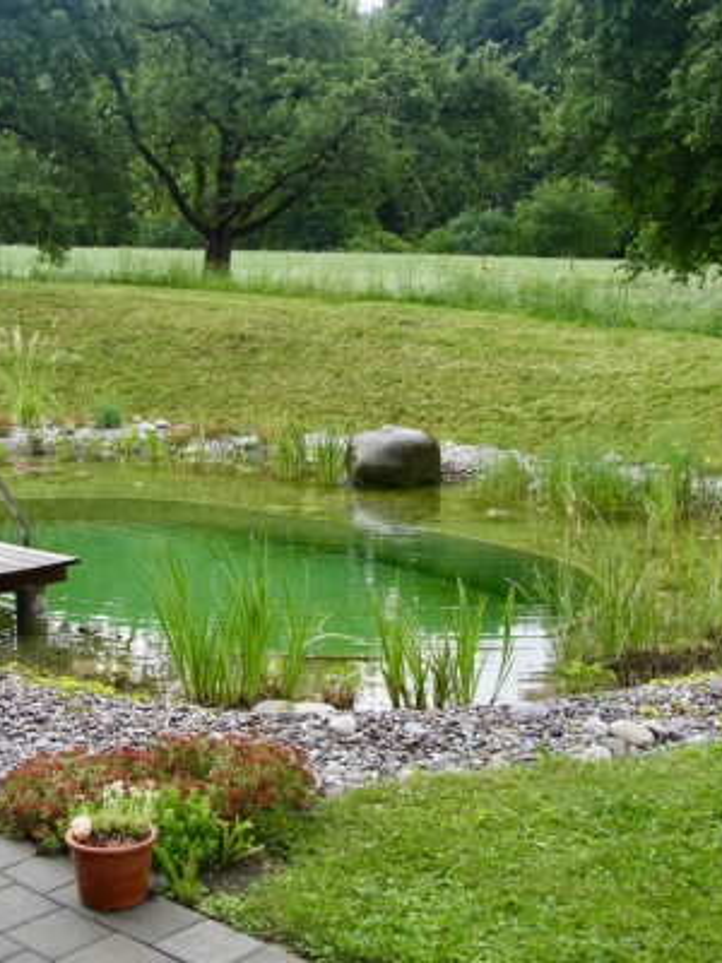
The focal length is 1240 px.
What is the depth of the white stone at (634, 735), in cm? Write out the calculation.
Edge pixels: (609, 725), (655, 741)
Physical size ~ 18.3 cm
Size in pixels = sqrt((655 - 609)**2 + (741 - 725)**2) = 49 px
Depth = focal length * physical size / size in pixels = 1240 * 18.3 / 49 = 463.1 cm
